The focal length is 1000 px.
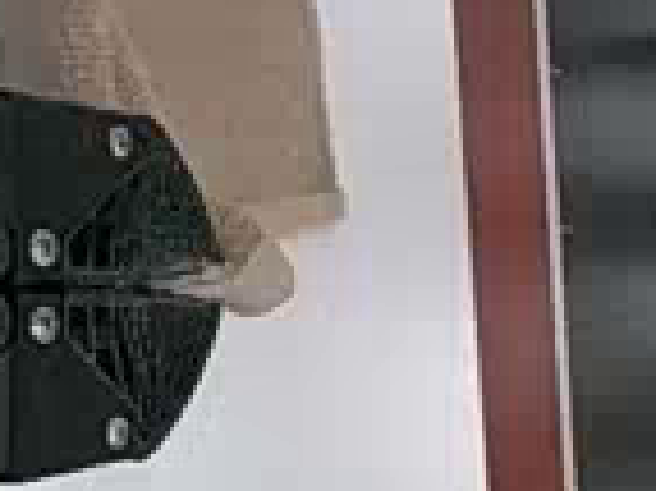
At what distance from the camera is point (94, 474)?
35.7cm

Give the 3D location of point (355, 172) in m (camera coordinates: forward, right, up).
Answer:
(0.514, 0.016, 0.037)

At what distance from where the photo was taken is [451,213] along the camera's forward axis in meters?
0.60

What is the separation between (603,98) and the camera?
12.197ft

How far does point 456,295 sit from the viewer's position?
0.60 m

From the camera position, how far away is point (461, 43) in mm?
2674

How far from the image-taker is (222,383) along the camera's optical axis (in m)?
0.41

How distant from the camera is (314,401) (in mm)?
466

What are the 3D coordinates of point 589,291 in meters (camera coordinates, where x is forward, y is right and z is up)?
(3.445, 0.928, -0.162)

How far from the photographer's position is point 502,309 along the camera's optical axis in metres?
2.81

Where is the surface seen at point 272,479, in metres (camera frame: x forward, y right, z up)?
(0.437, -0.021, -0.100)

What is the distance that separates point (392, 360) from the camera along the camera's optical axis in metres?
0.53
